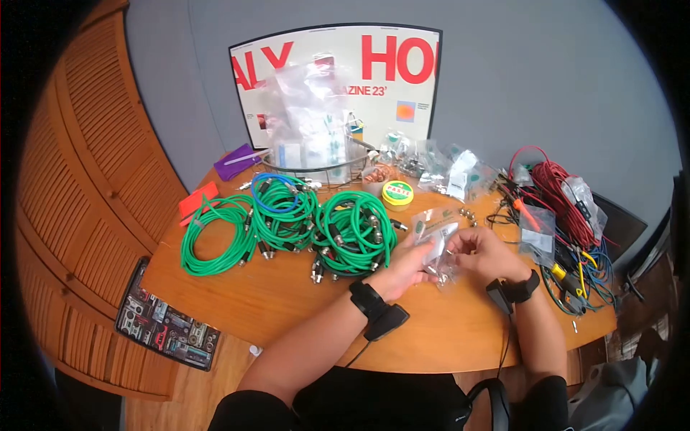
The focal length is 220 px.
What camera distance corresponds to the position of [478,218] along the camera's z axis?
48.2cm

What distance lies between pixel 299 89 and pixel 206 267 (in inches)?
18.19

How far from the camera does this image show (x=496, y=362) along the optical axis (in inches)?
10.91

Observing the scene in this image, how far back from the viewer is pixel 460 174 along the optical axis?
0.550m

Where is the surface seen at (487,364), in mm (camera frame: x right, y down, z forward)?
(238, 247, 279)

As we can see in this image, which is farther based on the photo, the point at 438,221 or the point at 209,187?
the point at 209,187

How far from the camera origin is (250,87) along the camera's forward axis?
51.8 centimetres

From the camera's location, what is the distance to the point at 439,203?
537 millimetres

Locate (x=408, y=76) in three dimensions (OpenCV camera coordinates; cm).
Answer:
(14.5, -38.9, 46.4)

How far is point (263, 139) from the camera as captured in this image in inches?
26.24

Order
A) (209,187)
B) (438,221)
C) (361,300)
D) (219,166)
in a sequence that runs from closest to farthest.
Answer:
(361,300) → (438,221) → (209,187) → (219,166)

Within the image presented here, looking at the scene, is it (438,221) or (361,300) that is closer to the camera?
(361,300)

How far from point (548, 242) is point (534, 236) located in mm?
47

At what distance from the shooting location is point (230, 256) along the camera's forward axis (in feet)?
1.352

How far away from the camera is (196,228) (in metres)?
0.467

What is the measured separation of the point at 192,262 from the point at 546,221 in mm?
902

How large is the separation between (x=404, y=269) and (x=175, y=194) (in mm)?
1190

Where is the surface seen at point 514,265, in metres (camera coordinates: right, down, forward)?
(0.253, 0.063, 0.274)

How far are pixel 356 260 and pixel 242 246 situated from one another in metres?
0.254

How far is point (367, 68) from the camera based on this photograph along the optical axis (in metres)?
0.464

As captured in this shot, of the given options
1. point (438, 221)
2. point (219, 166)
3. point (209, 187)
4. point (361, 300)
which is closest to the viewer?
point (361, 300)

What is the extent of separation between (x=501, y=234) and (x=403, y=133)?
0.398 metres
